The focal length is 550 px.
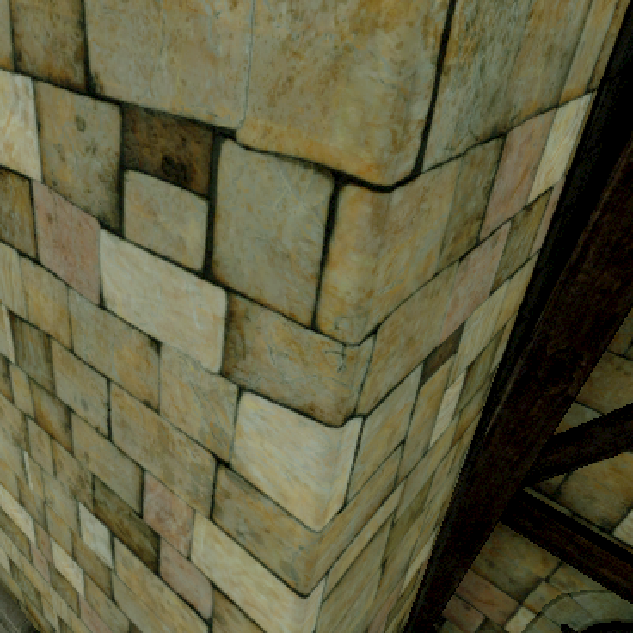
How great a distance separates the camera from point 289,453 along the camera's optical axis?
168 cm

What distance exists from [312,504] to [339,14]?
4.34ft

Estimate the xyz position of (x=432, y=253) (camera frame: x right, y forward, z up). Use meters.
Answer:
(0.31, 1.60, 0.17)

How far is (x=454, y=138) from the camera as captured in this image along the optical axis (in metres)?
1.41

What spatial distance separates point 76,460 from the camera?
267 centimetres

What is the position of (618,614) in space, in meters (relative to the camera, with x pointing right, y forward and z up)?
(2.10, 4.19, -2.13)

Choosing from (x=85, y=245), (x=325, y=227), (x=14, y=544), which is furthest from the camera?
(x=14, y=544)

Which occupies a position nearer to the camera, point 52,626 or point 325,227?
point 325,227

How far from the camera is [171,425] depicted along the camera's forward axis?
2.02 metres

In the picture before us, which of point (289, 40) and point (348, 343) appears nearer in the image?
point (289, 40)

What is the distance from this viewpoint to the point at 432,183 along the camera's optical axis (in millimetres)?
1397

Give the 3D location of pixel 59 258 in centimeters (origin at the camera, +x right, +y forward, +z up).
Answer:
(-102, 205, 23)

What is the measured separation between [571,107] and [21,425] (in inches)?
122

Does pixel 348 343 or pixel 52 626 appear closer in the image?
pixel 348 343

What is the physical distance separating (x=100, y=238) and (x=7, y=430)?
2.00 meters

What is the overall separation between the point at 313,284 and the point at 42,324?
1.56 metres

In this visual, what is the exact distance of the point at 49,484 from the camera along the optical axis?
10.00 feet

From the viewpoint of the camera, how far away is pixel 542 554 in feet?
14.3

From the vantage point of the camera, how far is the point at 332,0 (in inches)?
43.9

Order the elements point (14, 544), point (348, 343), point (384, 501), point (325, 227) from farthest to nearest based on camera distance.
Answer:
1. point (14, 544)
2. point (384, 501)
3. point (348, 343)
4. point (325, 227)

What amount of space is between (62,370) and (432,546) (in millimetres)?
3127

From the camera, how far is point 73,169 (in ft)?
5.86

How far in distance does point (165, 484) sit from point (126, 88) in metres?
1.52
